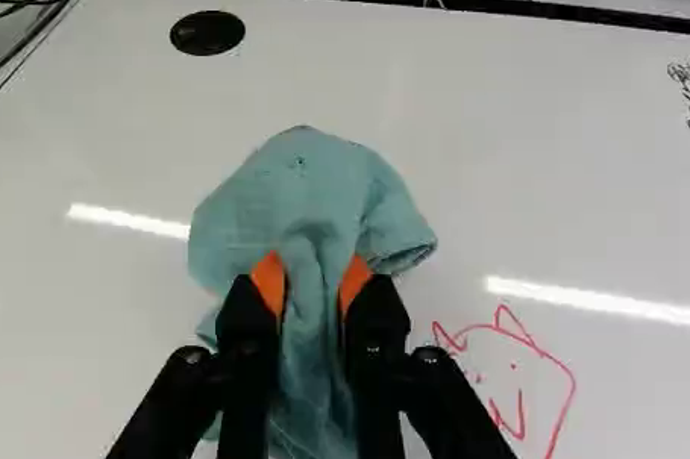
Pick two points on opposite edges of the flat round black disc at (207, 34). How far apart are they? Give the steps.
Real size ~ 9.0 cm
Edges: (169, 34), (244, 34)
Size in pixels = 244 - 169 = 75 px
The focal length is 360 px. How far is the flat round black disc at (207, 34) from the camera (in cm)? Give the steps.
Depth = focal length * real size / size in pixels = 360 * 9.0 / 75 = 43.2 cm
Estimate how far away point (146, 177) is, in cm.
31.6
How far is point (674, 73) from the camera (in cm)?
39.7
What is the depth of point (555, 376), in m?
0.233
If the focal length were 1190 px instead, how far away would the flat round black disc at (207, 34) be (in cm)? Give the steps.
Depth = focal length * real size / size in pixels = 1190 * 9.0 / 75 = 142.8 cm
